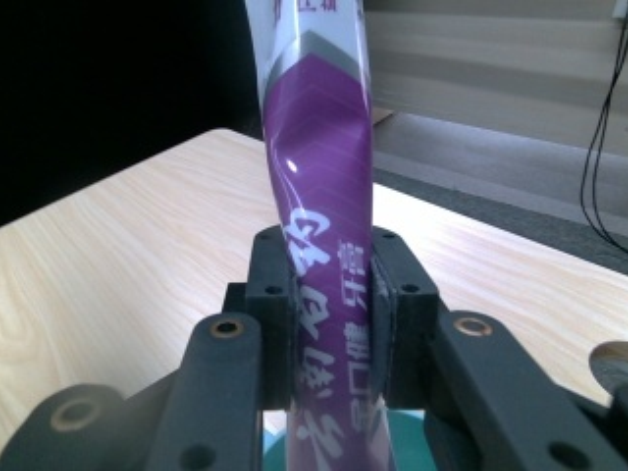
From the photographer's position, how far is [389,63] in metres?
1.561

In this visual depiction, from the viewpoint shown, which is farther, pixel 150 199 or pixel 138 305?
pixel 150 199

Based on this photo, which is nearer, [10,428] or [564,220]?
[10,428]

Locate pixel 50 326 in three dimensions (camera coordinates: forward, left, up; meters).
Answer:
(0.342, 0.221, -0.077)

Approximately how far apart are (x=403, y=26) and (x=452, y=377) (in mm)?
1574

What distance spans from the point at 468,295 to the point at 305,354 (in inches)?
10.46

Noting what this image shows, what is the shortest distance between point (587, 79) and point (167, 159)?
1150mm

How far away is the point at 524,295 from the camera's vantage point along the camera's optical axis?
321 millimetres

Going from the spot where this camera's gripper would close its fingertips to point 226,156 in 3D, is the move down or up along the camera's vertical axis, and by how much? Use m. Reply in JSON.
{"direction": "up", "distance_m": 0.111}

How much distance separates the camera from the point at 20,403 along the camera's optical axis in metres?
0.284

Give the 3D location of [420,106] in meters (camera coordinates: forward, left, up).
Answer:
(1.577, -0.386, 0.468)

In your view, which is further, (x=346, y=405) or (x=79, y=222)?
(x=79, y=222)

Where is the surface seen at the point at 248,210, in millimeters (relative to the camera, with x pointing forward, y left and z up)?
(447, 70, 26)

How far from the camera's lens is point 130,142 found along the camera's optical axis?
2.461 feet

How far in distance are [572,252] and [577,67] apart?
54.2cm

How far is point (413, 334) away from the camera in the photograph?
0.078m

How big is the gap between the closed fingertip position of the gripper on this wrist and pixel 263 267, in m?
0.030

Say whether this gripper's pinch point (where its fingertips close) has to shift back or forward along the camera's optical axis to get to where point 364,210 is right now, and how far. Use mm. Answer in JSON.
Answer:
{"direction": "back", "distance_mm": 25}

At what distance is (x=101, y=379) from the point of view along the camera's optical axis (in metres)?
0.294

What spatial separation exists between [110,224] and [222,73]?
0.479 m

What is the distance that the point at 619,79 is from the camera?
1.132 m

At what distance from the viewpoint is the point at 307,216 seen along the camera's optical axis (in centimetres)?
8.5

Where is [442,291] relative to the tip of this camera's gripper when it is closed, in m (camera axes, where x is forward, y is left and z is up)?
(0.219, -0.096, -0.036)

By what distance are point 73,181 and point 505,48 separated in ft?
3.940

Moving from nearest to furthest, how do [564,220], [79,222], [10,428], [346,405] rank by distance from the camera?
[346,405] < [10,428] < [79,222] < [564,220]

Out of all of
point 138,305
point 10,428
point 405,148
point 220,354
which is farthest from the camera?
point 405,148

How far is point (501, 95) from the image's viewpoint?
4.437ft
